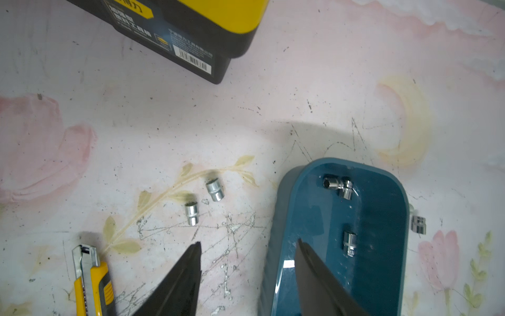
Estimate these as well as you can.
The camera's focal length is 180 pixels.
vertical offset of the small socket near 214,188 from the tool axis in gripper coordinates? Down: 4.3 cm.
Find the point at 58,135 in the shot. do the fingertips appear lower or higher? Lower.
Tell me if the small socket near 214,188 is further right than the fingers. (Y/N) N.
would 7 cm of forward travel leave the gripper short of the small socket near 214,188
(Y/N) Y.
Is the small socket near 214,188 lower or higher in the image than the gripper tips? Higher.
